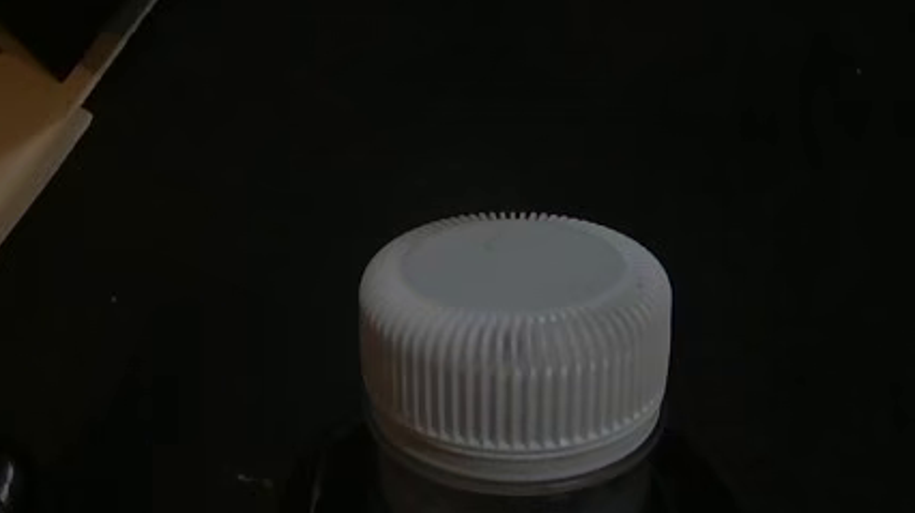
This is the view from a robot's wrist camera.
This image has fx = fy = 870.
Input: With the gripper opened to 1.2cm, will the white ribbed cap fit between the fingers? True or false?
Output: False
